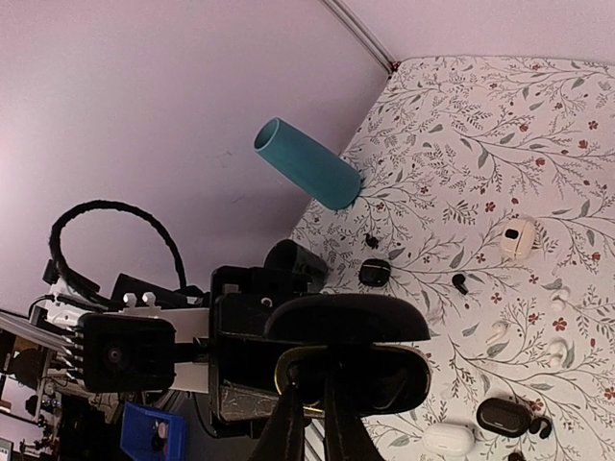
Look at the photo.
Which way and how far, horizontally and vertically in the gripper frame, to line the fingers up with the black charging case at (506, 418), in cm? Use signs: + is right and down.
+21.6, +21.6
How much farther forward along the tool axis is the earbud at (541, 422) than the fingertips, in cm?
7.5
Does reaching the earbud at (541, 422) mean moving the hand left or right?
right
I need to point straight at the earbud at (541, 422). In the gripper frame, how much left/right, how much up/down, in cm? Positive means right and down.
+25.3, +21.1
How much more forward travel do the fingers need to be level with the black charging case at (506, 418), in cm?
9.5
